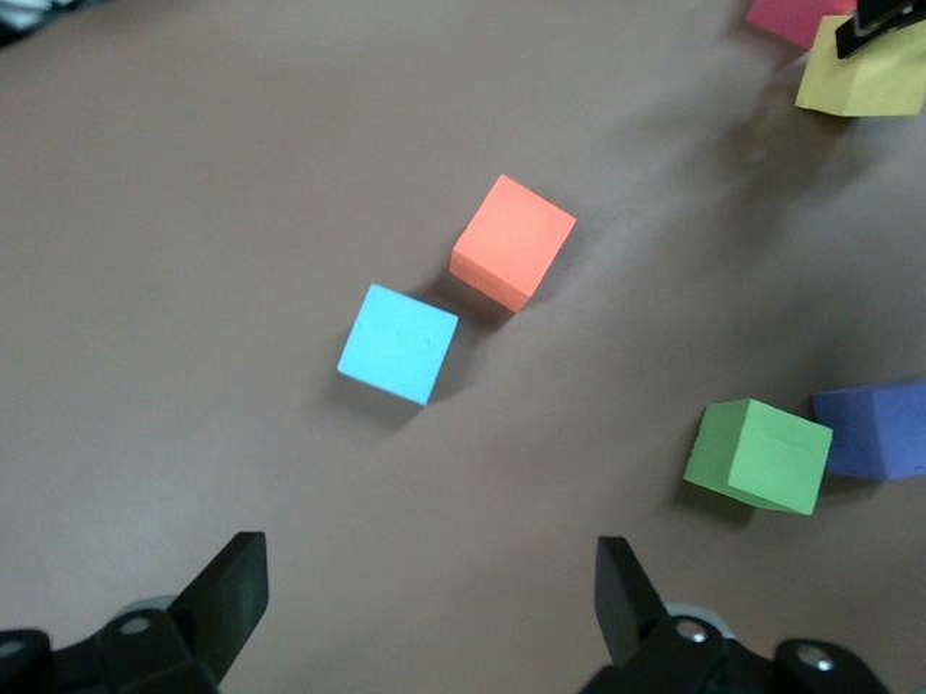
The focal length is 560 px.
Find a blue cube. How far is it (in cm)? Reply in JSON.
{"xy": [400, 339], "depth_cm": 35.4}
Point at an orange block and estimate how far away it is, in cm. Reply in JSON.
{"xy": [515, 234], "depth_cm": 36.9}
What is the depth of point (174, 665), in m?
0.09
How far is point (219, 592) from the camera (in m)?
0.12
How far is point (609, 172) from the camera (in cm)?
44.3
